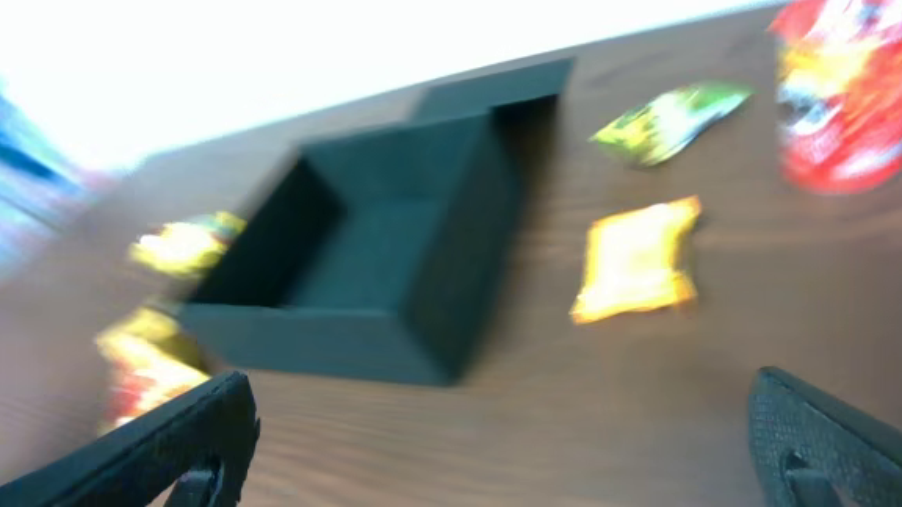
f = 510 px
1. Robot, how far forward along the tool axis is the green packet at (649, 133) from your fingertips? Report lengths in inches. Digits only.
11.7
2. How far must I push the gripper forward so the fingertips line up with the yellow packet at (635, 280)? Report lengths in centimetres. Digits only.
18.1
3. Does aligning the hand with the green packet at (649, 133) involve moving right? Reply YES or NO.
YES
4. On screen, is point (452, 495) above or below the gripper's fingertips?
below
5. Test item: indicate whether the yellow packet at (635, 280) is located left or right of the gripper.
right
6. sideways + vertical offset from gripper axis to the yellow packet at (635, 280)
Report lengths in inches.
right: 3.2, then down: 3.2
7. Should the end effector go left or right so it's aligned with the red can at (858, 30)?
right
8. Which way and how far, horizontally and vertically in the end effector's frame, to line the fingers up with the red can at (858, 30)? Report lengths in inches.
right: 7.5, then up: 2.1
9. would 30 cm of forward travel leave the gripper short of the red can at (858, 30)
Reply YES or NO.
NO
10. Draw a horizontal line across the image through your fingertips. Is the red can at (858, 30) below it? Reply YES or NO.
NO
